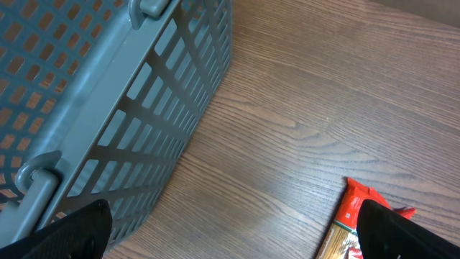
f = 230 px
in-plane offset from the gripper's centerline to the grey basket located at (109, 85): Left by 60 millimeters; up by 42 millimeters
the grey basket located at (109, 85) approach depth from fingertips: 43 millimeters
